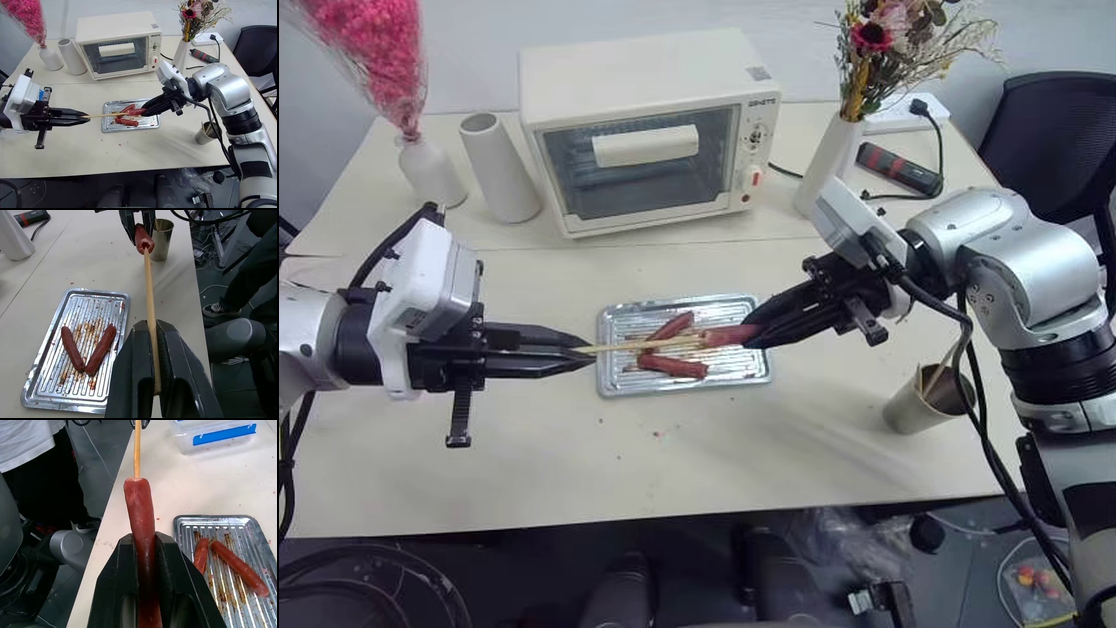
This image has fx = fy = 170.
**Seen from the camera, which is farther off, the spot at pixel (54, 564) or the sausage at (141, 517)?
A. the spot at pixel (54, 564)
B. the sausage at (141, 517)**
A

**Seen from the camera, which is farther off, the spot at pixel (212, 472) or the spot at pixel (140, 481)?
A. the spot at pixel (212, 472)
B. the spot at pixel (140, 481)**
A

**Seen from the camera, which is farther off, the spot at pixel (66, 561) or the spot at pixel (217, 534)?
A. the spot at pixel (217, 534)
B. the spot at pixel (66, 561)**
B

**Say the depth of the spot at pixel (197, 491).
A. 34 cm
B. 54 cm
C. 132 cm
D. 84 cm**
A

**How far back from the lens is the spot at pixel (207, 465)?
A. 39 cm
B. 73 cm**
A

**Next, the distance between the sausage at (141, 517) and the spot at pixel (140, 481). No need to be exact.**
2 cm

